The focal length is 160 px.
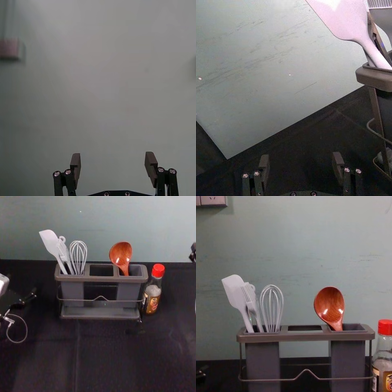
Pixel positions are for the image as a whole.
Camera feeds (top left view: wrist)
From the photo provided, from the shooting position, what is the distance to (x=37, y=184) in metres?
0.750

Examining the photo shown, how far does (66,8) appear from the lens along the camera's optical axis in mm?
740

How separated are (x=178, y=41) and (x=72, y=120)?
571mm

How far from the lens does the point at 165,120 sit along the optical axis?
66.6 cm

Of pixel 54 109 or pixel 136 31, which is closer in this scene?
pixel 136 31

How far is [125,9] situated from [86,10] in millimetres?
173

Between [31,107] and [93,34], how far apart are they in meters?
0.446

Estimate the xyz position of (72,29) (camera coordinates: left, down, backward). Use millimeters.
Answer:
(118, -315, -736)

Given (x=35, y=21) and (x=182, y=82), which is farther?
(x=35, y=21)

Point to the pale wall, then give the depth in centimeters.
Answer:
[110,94], 70.6 centimeters

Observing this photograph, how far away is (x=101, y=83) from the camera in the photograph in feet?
2.339

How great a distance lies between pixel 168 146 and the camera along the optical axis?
0.661 metres

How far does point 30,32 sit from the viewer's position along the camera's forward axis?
77.3 centimetres

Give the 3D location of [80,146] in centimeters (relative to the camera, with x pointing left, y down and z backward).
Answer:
(7.9, 21.7, -72.2)

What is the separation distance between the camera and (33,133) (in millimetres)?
763

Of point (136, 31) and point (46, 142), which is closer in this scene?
point (136, 31)

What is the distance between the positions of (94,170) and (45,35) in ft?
2.169

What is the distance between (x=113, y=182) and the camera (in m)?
0.692
